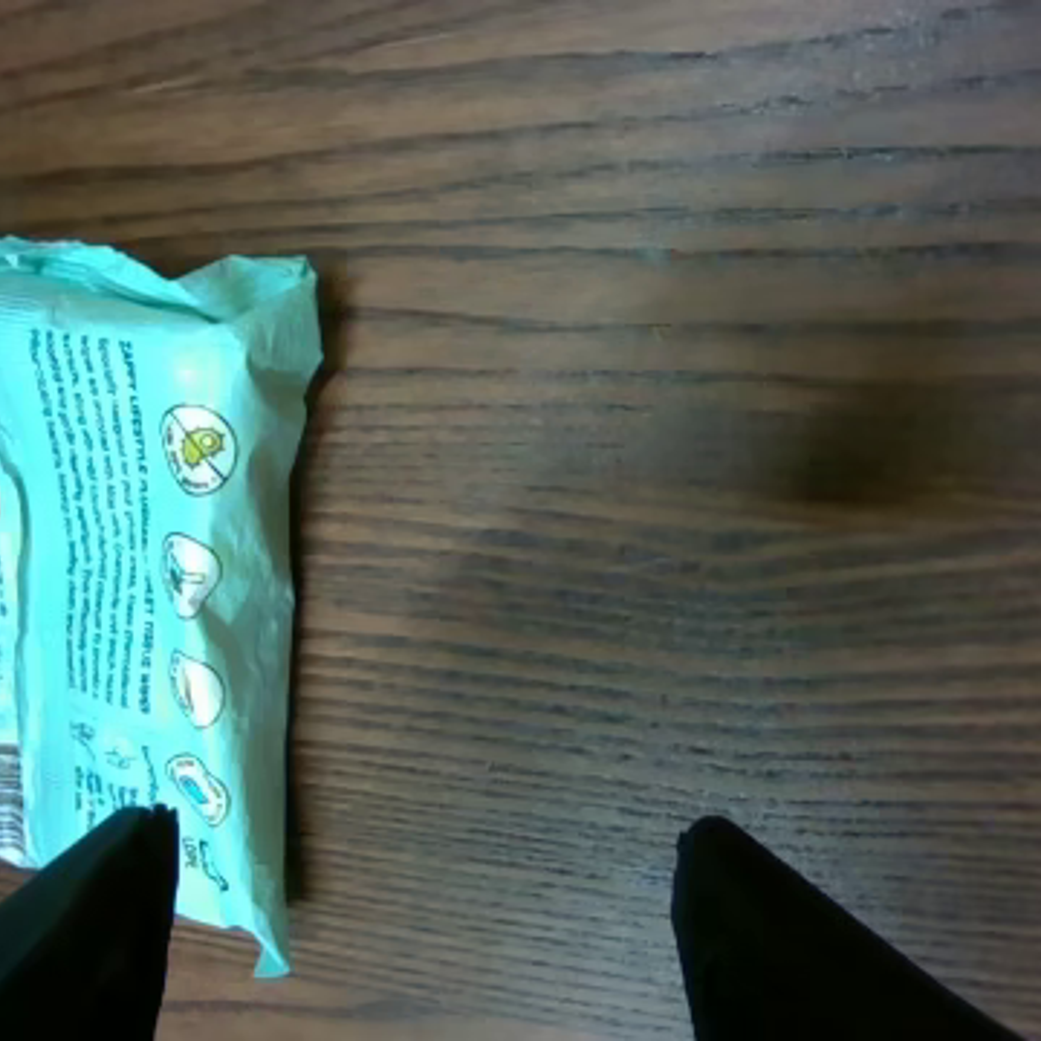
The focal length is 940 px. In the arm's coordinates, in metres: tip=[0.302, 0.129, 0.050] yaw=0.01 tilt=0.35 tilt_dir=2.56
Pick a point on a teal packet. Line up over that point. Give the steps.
Teal packet: pixel (88, 386)
Spot straight below the gripper: (539, 655)
Offset right in the picture ≈ -0.062 m
Offset up in the picture ≈ 0.043 m
Picture right, in the arm's axes = (cos(yaw), sin(yaw)) = (cos(0.01), sin(0.01)) = (1.000, 0.010)
Picture up, in the arm's axes = (-sin(yaw), cos(yaw)) = (-0.010, 1.000)
Move = offset right * picture right + offset up * picture up = -0.062 * (1.000, 0.010) + 0.043 * (-0.010, 1.000) = (-0.062, 0.042) m
Goal = tip + move = (0.302, 0.129) + (-0.062, 0.042) = (0.240, 0.171) m
Length of the move = sqrt((-0.062)^2 + 0.042^2) = 0.075 m
Already lined up (within 0.02 m)? 0.075 >= 0.02, so no
